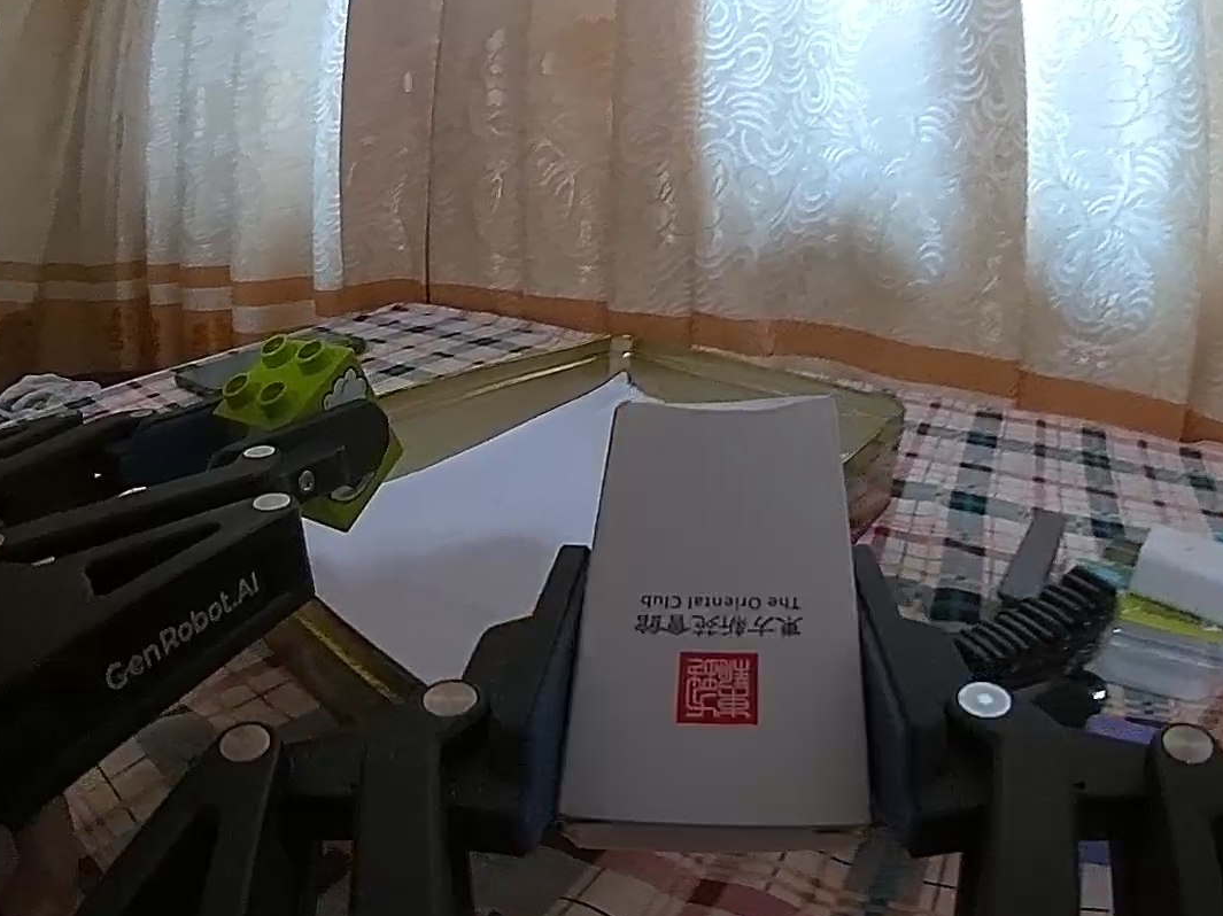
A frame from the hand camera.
> If you push the dark bar toward the centre of the photo, on which side of it are you, right or left?
1) left
2) right
2
> If the black comb were slid sideways to the nearer side edge of the photo, which edge would it reach, right or left?
1) right
2) left
1
> Which side of the image, left or right, is farther from the white block at (1190, 572)?
1) right
2) left
2
